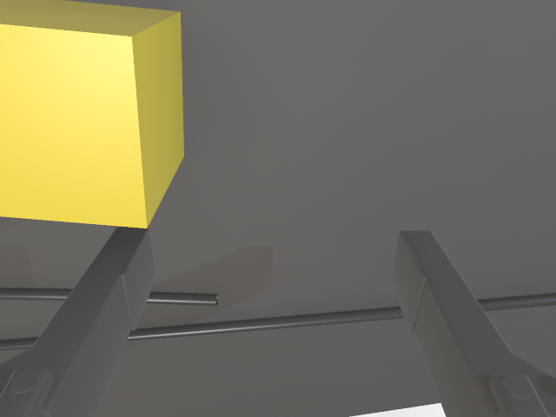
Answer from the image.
> How much do the fingers need to go left or right to get in line with the cube at [89, 110]?
A: 4.0 cm to the right B: 4.0 cm to the left
B
> how much do i slide the jaws over and up or down so they're lined up on the spot at [242, 287]
A: 1.3 cm to the left and 3.7 cm up B: 1.3 cm to the left and 3.7 cm down
B
> Camera distance of the cube at [89, 110]?
A: 13.2 cm B: 18.7 cm C: 9.4 cm
C
> Please check if the fingers are aligned to the spot at [342, 100] within 3 cm.
A: No B: Yes
A
> How much space is there between your fingertips and the spot at [232, 234]?
A: 2.1 cm B: 3.6 cm C: 6.2 cm
B
> How far above or below the gripper's pointing line does the cube at [89, 110] sit in the in-hand camera?
A: 5.1 cm up B: 5.1 cm down
A
